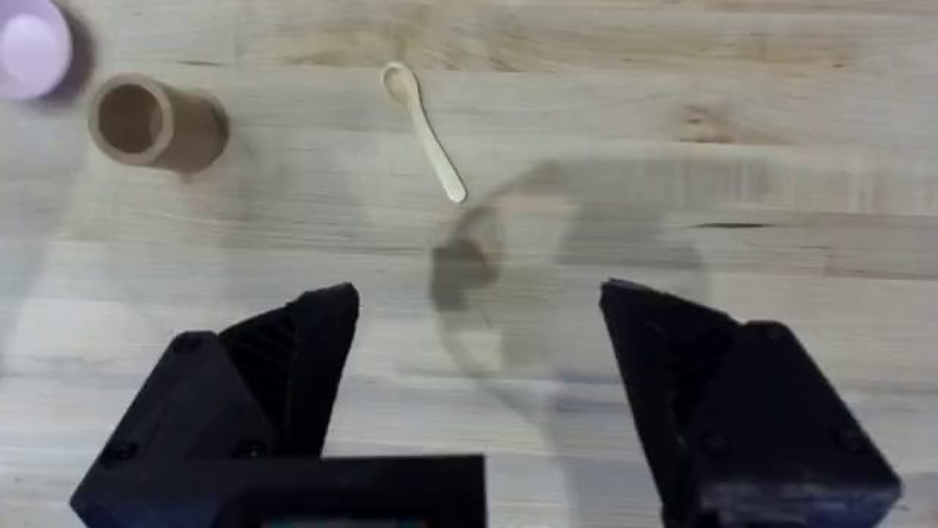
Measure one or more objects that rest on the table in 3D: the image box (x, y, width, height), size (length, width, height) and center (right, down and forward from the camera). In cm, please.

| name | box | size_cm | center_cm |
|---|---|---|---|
| brown cardboard tube | [89, 75, 138, 100] | [6.3, 5.6, 5.7] | [-21.0, -9.4, 37.0] |

